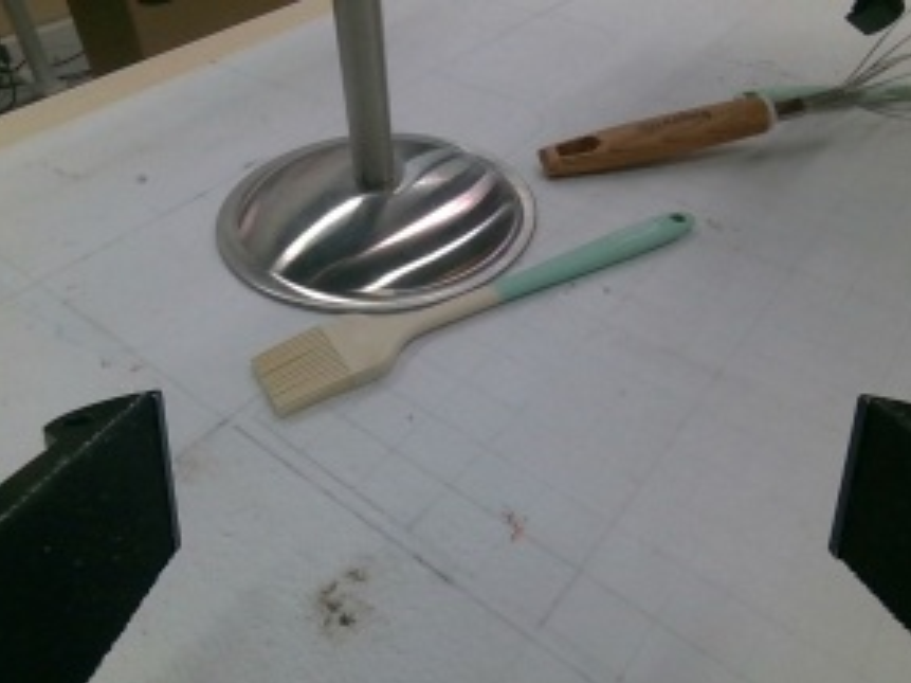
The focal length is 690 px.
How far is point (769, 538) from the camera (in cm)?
20.3
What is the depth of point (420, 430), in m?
0.234
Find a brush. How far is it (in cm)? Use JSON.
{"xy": [338, 357], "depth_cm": 25.1}
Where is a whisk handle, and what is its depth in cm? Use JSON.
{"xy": [633, 144], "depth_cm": 34.0}
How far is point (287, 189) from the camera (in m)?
0.329
